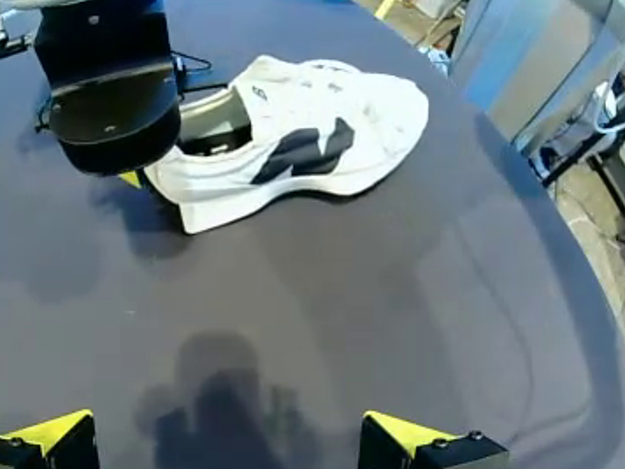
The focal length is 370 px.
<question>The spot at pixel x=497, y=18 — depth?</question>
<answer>The depth is 640 mm.</answer>
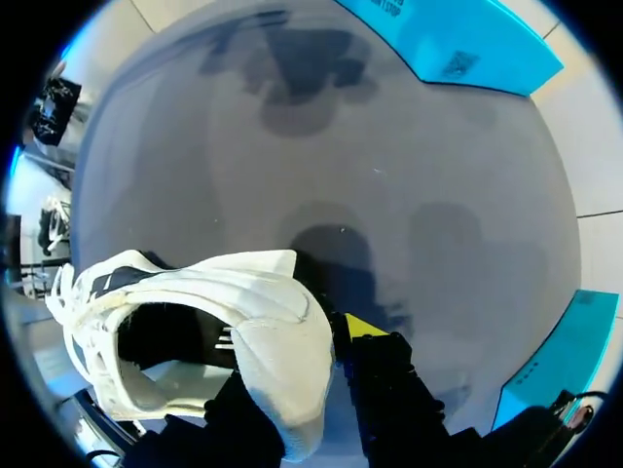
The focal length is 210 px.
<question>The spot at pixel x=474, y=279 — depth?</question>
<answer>The depth is 152 mm.</answer>
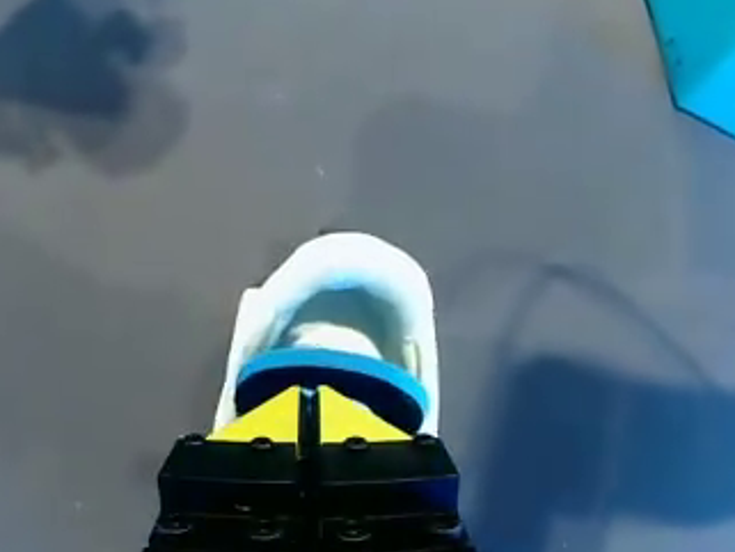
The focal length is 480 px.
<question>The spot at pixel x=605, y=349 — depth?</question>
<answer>The depth is 275 mm.</answer>
